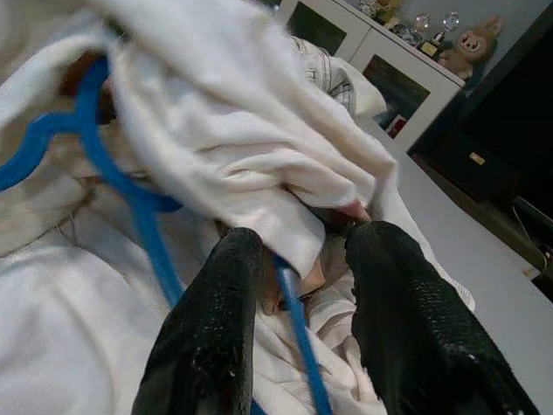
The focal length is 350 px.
Which object lies further away from the lens, the spot at pixel 463,307 or the spot at pixel 56,254?
the spot at pixel 56,254
camera to the spot at pixel 337,320 distance pls
Roughly is fine.
0.21 metres
Is the spot at pixel 63,179 out past 0.08 metres from the camera?
yep
How far from the camera would you say the spot at pixel 128,173 is? Roughly is fine.
0.16 metres
